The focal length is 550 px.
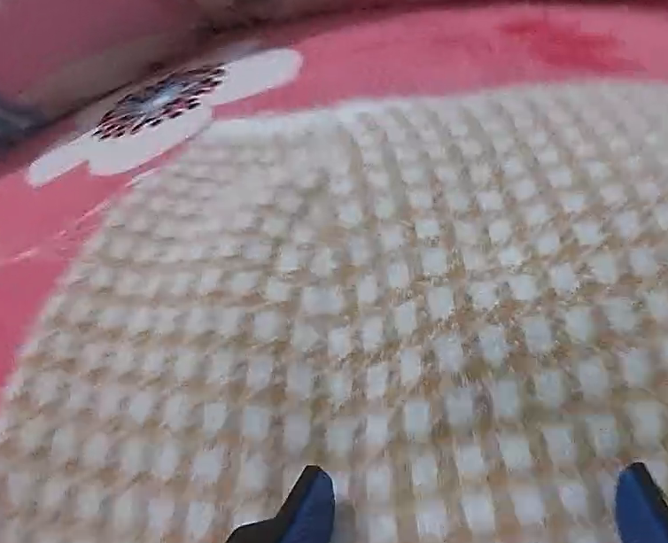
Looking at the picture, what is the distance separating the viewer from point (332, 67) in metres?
0.42

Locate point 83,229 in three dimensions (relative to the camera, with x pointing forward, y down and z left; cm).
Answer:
(31.9, -3.0, 15.9)

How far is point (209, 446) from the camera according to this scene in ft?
0.46

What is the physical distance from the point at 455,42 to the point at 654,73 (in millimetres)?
160

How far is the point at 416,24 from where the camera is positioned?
466 mm

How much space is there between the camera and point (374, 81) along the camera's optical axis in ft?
1.25

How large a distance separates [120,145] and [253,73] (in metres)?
0.13

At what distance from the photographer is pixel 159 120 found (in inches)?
16.91

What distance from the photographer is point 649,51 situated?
14.63 inches

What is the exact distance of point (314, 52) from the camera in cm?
45.3

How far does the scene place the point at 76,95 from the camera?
0.51 meters

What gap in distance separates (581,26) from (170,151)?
0.36 metres

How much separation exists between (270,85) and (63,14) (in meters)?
0.23

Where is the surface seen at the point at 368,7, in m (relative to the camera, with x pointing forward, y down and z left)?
(0.528, -0.276, -0.021)

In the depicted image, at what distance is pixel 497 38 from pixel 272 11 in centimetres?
25.1

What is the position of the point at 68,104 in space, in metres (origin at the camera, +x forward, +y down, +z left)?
(0.517, -0.180, 0.291)

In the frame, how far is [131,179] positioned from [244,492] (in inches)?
10.98

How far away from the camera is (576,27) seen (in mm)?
422
